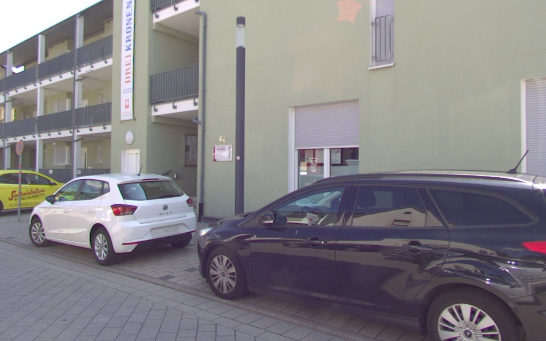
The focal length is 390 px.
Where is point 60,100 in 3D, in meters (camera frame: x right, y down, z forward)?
(-13.57, -4.32, 24.54)

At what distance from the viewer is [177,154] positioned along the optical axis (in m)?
13.7

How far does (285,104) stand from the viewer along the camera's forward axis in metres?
9.26

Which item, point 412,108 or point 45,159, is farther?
point 45,159

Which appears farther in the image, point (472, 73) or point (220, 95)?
point (220, 95)

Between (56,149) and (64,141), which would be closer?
(64,141)

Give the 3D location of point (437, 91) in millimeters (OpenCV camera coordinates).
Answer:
(3002, -1395, 7147)

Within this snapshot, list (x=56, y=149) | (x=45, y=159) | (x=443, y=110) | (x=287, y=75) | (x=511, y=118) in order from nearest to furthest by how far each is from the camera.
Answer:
(x=511, y=118) → (x=443, y=110) → (x=287, y=75) → (x=56, y=149) → (x=45, y=159)

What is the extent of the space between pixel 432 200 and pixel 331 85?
5521mm

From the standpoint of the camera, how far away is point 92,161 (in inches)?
920

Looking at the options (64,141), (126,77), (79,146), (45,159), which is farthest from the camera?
(45,159)

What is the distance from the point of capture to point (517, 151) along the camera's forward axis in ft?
21.0

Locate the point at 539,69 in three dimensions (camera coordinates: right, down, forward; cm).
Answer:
(423, -156, 624)

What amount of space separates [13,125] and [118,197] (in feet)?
78.4

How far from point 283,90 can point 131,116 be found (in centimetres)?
635

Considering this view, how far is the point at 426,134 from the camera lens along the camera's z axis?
7.28 meters

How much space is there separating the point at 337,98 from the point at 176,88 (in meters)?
5.66

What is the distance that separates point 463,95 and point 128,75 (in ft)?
34.9

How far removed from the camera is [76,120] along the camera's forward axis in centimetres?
1973

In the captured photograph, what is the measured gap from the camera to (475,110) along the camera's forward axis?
6.80 metres

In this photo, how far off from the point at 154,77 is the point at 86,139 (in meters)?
10.8

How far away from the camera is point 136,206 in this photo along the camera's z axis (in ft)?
20.2

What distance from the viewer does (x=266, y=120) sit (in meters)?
9.59
